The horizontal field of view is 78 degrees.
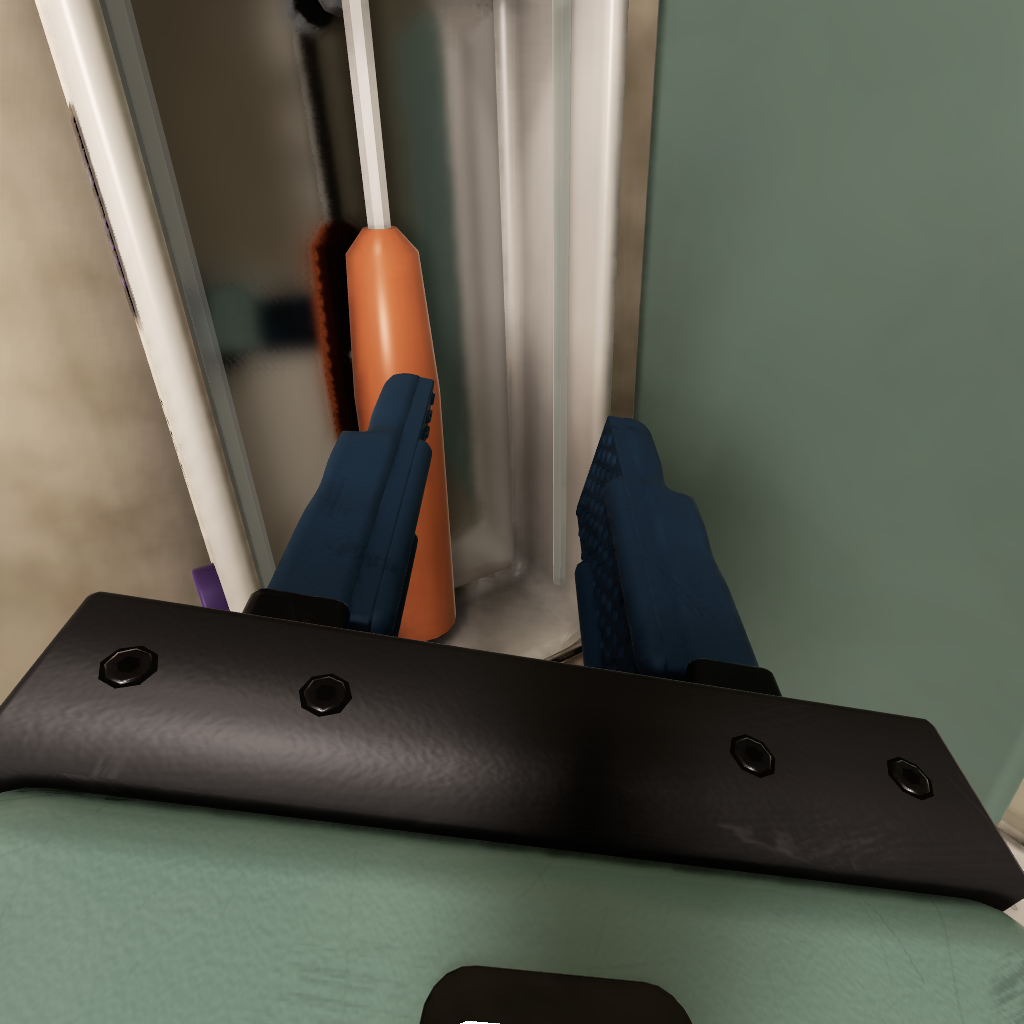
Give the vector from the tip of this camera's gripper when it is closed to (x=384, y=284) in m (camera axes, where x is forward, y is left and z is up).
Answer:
(0.035, 0.037, 0.052)

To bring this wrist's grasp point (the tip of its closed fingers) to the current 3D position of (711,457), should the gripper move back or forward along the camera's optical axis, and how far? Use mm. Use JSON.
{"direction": "forward", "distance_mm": 57}

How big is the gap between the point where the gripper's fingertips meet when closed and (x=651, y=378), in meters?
0.084

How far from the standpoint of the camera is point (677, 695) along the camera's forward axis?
6.9cm

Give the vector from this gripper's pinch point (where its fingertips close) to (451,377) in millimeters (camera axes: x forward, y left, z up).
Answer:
(94, 23, 37)

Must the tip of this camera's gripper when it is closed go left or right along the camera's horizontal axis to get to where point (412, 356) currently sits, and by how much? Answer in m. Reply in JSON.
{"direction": "left", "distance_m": 0.031}

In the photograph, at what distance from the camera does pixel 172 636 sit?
6.1cm

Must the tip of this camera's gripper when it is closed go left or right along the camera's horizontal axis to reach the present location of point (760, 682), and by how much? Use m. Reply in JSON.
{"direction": "right", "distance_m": 0.034}

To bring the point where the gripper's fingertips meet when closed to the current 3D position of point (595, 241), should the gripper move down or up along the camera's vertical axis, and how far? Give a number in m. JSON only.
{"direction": "up", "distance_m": 0.070}

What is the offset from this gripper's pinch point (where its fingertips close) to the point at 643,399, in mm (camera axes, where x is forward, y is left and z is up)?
(68, -46, 24)

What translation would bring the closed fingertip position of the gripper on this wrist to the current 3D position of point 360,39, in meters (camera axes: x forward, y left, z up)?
(0.011, 0.039, 0.107)

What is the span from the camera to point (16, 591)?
20.9cm

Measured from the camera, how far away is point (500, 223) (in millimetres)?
232

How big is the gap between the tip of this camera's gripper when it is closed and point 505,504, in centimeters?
13.4

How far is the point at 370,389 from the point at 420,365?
0.058ft

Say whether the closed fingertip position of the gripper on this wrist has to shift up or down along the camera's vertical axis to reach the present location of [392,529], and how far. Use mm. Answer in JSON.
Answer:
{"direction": "down", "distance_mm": 18}

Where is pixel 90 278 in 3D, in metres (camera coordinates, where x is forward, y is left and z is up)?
(0.187, 0.124, 0.069)

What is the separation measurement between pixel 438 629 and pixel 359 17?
0.198 metres

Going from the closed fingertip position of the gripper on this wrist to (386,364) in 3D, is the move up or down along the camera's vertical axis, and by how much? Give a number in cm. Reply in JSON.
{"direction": "up", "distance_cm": 3.1}
